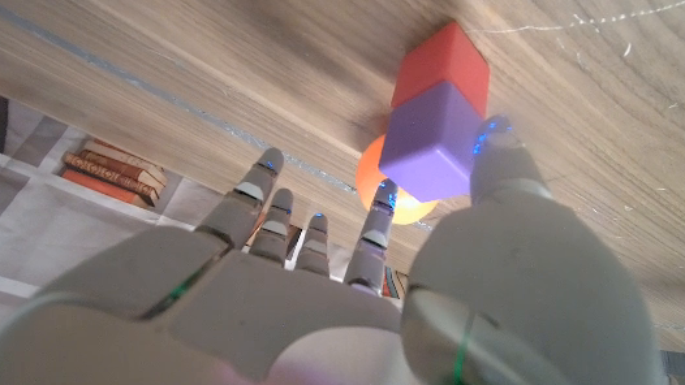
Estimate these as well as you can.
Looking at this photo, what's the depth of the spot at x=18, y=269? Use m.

That's 0.437 m.

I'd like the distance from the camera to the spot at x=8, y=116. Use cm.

Its depth is about 48.2 cm.

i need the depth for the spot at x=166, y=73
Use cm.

About 28.8 cm from the camera.

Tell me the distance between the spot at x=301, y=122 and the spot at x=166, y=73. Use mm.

Roughly 135 mm in a straight line.

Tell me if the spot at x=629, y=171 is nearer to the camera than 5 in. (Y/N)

N.

